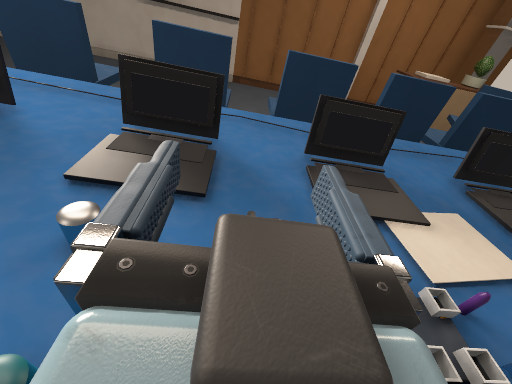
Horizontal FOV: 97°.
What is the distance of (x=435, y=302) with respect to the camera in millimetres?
412

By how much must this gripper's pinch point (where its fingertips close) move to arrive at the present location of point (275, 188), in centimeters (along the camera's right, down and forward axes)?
(6.0, 0.4, 49.9)

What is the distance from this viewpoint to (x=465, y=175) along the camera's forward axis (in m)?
0.89

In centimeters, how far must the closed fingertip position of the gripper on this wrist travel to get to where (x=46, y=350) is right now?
36.7

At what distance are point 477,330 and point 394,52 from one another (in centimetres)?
506.2

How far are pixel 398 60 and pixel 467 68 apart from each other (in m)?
1.05

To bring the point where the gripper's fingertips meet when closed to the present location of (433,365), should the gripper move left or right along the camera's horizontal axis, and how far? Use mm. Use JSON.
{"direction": "right", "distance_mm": 48}

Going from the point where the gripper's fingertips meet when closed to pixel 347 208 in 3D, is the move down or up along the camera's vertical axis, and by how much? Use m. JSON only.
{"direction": "down", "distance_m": 0.023}

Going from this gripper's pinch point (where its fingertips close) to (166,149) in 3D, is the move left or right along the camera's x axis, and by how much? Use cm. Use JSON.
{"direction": "left", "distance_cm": 4.8}

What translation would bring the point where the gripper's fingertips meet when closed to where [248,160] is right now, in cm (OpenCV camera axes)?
(-2.1, -8.9, 59.3)

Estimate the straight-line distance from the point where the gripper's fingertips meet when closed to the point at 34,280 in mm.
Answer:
418

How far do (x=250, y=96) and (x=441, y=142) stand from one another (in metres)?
2.81

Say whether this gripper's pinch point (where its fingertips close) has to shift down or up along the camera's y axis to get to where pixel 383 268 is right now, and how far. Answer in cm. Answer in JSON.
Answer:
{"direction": "down", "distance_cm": 4.1}

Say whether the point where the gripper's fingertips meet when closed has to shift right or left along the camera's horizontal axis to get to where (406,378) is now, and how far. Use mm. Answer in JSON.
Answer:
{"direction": "right", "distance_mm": 39}

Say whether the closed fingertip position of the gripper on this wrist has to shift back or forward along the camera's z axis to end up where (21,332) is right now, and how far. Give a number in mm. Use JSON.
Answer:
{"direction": "forward", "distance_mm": 142}

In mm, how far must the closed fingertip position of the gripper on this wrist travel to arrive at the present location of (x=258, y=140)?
747

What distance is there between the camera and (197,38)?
1.41 metres

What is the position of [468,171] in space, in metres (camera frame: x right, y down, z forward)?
(0.828, -0.080, 0.887)

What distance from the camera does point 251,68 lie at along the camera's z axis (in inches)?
167.00

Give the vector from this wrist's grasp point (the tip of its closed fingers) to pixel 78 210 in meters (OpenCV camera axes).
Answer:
(-0.291, 0.045, 0.220)
